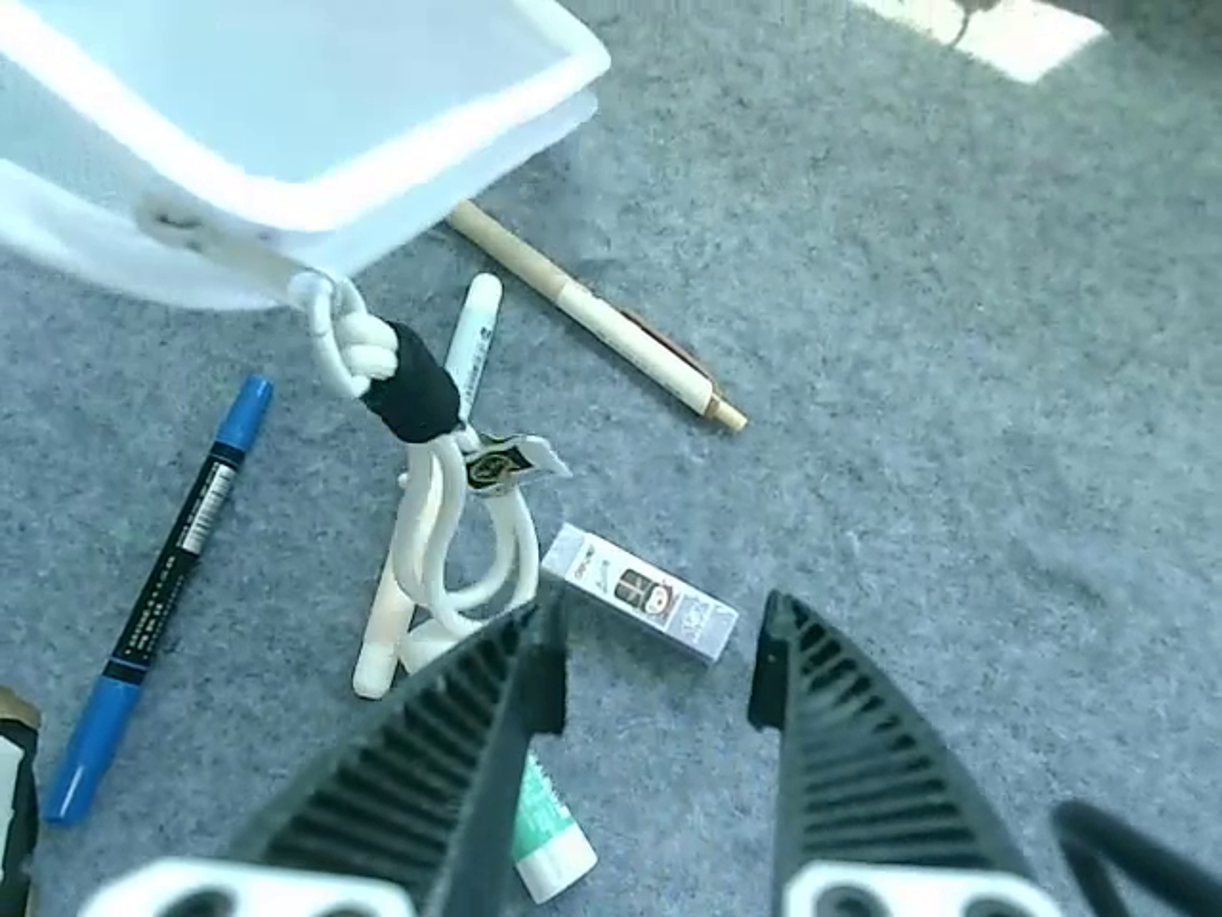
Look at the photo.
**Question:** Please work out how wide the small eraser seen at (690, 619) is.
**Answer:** 17 mm.

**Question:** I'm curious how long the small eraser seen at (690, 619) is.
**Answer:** 59 mm.

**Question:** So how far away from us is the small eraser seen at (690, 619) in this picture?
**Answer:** 254 mm.

